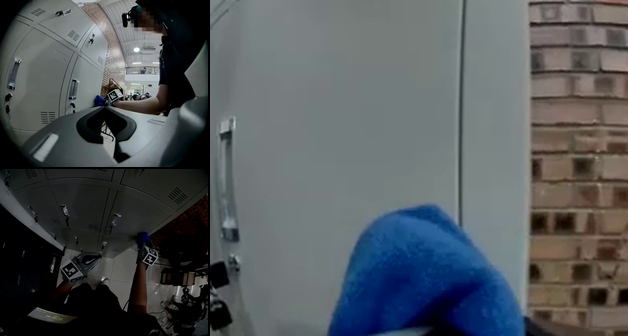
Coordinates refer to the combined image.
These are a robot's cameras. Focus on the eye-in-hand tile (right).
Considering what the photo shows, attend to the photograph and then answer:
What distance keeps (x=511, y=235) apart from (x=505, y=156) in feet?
0.118

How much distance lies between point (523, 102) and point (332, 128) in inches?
4.16

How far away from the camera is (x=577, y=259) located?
0.417m

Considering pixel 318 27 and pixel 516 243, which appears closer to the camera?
pixel 516 243

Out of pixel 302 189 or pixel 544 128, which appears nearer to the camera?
pixel 302 189

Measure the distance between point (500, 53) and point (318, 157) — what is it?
0.382ft

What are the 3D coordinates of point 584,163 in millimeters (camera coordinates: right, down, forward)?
(341, -17, 421)

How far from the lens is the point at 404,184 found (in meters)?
0.121

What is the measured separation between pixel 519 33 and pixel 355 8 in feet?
0.342

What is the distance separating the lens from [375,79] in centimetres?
13.2

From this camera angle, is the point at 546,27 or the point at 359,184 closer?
the point at 359,184

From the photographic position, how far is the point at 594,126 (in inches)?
16.31

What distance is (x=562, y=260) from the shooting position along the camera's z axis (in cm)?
43.3

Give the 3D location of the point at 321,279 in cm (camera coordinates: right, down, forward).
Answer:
(-6.7, 7.0, 15.0)

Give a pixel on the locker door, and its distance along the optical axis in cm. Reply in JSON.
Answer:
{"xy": [351, 111], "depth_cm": 13.8}

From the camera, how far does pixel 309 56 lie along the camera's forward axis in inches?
6.24

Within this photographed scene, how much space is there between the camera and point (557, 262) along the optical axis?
438 mm

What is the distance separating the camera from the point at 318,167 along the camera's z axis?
0.488 feet
